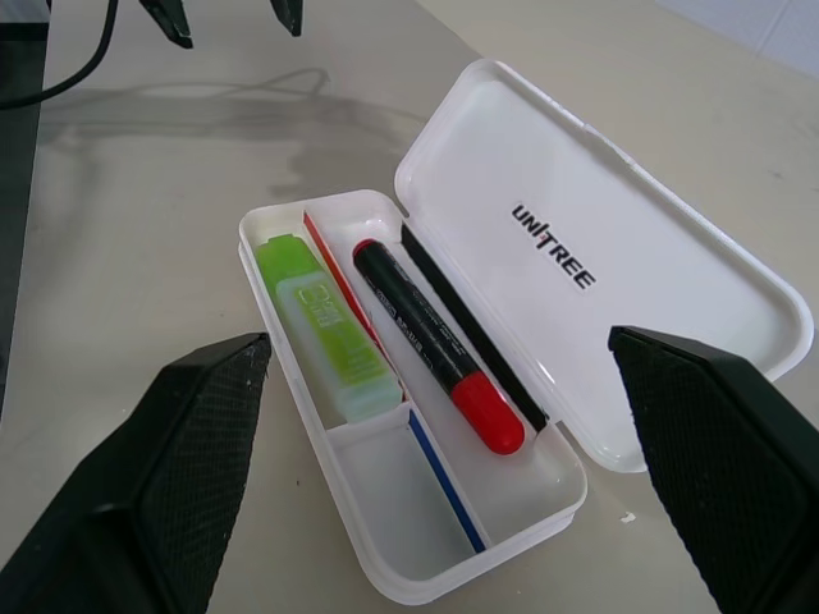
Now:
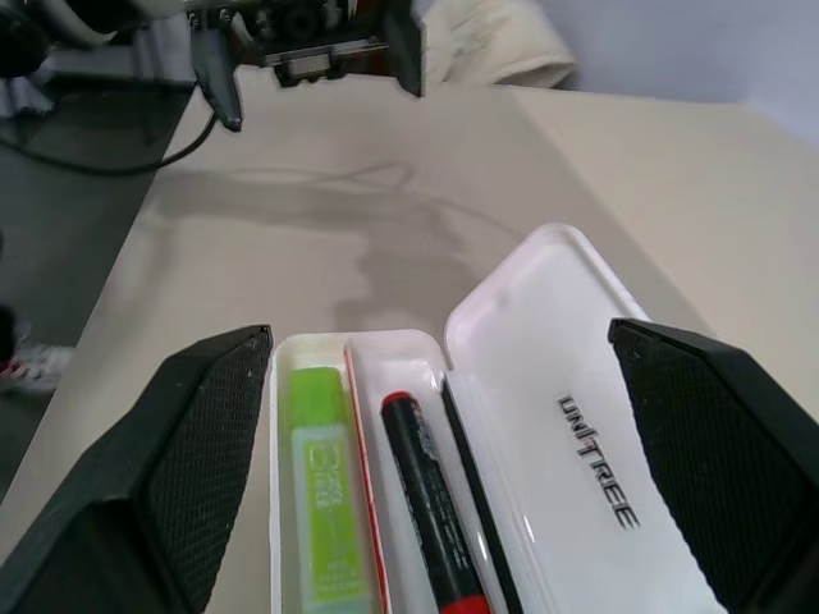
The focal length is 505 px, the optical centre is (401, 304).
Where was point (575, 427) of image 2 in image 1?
[530, 228]
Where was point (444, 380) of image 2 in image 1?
[403, 226]
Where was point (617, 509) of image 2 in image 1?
[577, 277]
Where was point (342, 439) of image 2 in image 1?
[325, 280]
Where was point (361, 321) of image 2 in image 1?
[312, 201]
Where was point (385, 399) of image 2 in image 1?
[355, 248]
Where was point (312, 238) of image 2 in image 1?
[243, 140]
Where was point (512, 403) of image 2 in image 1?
[470, 227]
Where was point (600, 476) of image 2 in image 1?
[558, 258]
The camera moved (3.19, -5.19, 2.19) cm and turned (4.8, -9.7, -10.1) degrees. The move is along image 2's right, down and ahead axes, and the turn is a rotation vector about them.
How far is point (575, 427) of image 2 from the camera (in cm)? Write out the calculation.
In image 1: (530, 228)
Lens distortion: small
With the camera's turn undone = (530, 228) rotated by (-4.8, 9.7, 10.1) degrees = (633, 300)
Disparity in y = 300 - 427 = -127 px
Pixels from centre = 300 - 304 = -4 px
Depth = (focal length * move down - pixels from centre * move ahead) / disparity = (505 * (-5.19) - (-4) * 2.19) / (-127) = (-2620.95 - (-8.76)) / (-127) = -2612.19 / (-127) = 20.6 cm
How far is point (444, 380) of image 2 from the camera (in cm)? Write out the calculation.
In image 1: (403, 226)
Lens distortion: small
With the camera's turn undone = (403, 226) rotated by (-4.8, 9.7, 10.1) degrees = (499, 277)
Disparity in y = 277 - 380 = -103 px
Pixels from centre = 277 - 304 = -27 px
Depth = (focal length * move down - pixels from centre * move ahead) / disparity = (505 * (-5.19) - (-27) * 2.19) / (-103) = (-2620.95 - (-59.13)) / (-103) = -2561.82 / (-103) = 24.9 cm
